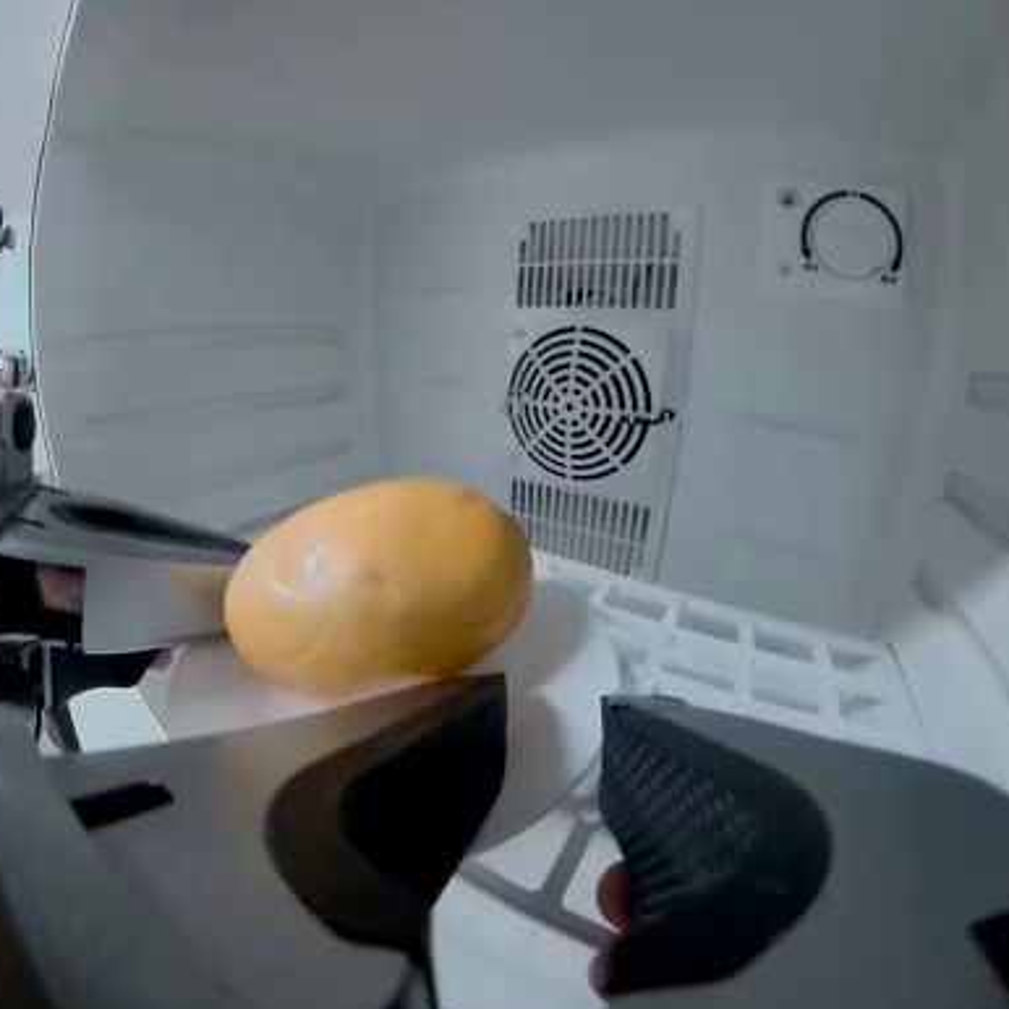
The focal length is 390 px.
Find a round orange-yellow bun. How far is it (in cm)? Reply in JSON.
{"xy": [403, 578], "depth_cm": 9.4}
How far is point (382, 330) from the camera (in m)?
0.254
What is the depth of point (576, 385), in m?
0.190
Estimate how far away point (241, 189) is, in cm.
15.3
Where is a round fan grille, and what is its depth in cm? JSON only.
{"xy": [578, 396], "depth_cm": 19.2}
